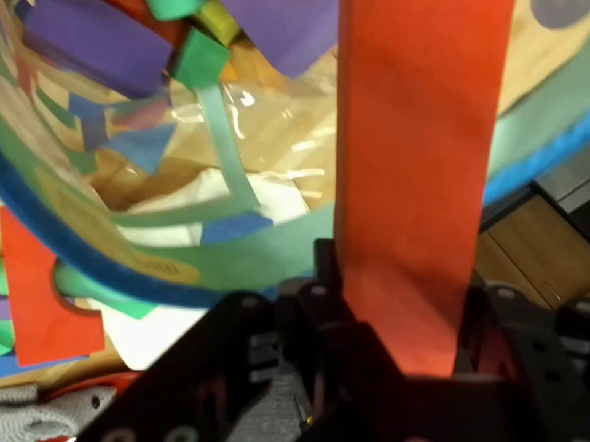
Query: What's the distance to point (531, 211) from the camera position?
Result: 256.6 centimeters.
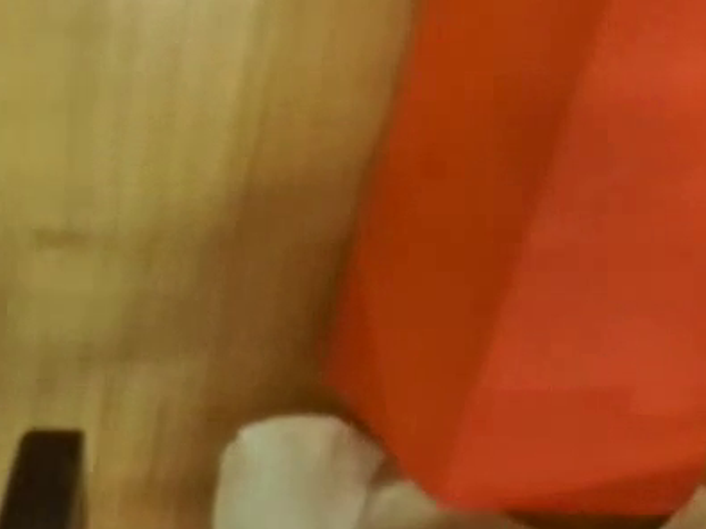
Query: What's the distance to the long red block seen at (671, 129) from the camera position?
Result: 14.5 centimeters.
